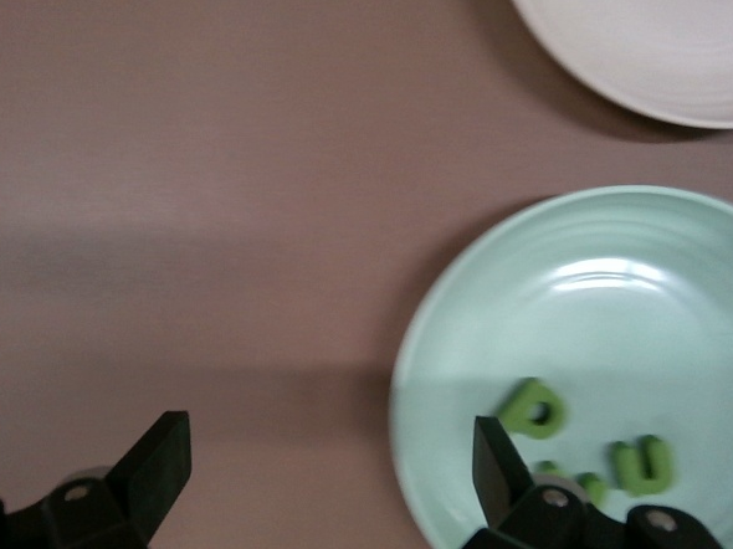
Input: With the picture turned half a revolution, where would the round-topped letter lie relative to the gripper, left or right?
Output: Left
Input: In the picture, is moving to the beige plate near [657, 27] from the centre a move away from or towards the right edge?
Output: Towards
